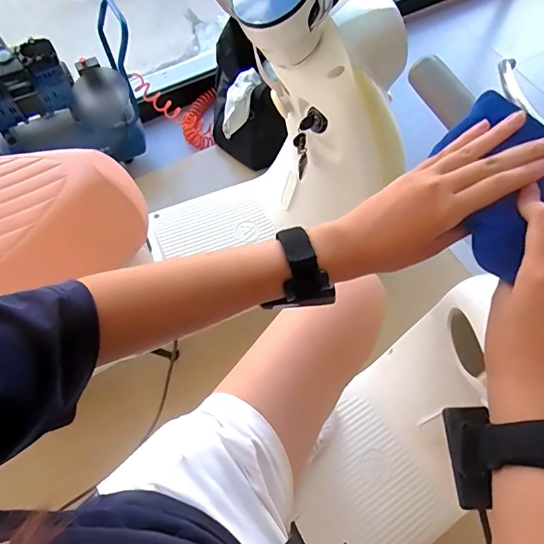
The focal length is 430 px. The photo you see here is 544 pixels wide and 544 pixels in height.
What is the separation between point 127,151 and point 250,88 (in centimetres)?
48.1

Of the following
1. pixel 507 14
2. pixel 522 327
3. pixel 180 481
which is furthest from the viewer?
pixel 507 14

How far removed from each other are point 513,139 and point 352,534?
78.8cm

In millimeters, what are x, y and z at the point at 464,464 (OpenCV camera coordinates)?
(134, 134, 296)

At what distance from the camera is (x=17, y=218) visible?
67.0cm

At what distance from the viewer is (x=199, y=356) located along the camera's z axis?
51.80 inches

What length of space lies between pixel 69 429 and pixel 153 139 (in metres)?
1.018

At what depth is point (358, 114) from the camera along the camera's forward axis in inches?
28.44

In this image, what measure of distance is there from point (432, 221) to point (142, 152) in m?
1.428

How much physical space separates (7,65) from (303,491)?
124.0 cm

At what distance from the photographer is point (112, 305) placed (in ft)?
0.959

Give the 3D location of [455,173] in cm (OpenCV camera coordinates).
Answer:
(13.5, -7.3, 31.3)

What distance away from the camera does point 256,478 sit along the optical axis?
44.2 centimetres

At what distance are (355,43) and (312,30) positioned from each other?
75mm

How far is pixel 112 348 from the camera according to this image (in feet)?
0.995

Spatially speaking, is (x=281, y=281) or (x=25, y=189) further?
(x=25, y=189)

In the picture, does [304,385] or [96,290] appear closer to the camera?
[96,290]

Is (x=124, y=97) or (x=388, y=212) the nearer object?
(x=388, y=212)

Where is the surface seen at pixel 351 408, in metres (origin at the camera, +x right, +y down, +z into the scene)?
(0.170, 0.292, 0.910)

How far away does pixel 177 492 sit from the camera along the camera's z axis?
420mm

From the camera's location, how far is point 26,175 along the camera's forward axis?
70.0 cm

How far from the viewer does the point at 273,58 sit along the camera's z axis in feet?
2.164

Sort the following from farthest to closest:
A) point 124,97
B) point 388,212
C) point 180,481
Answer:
point 124,97 > point 180,481 > point 388,212
